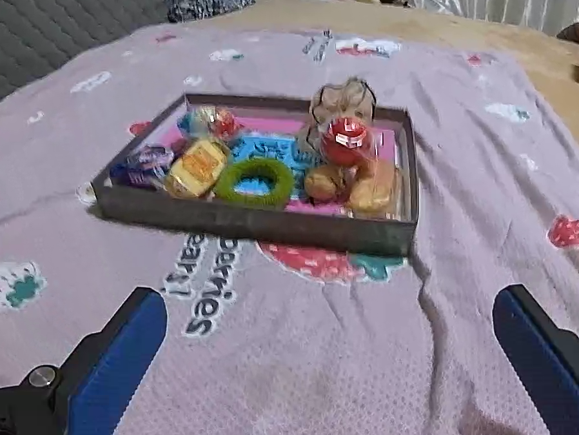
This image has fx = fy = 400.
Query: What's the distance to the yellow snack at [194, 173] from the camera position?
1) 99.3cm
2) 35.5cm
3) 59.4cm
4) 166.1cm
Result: 2)
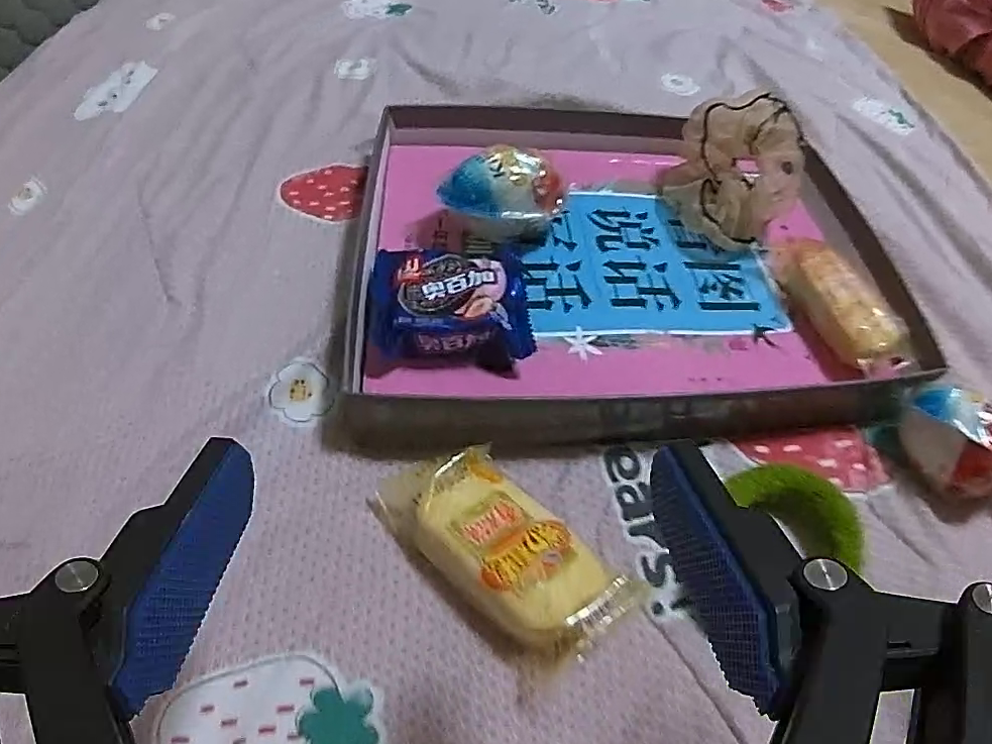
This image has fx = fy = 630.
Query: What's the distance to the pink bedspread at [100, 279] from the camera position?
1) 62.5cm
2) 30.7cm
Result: 2)
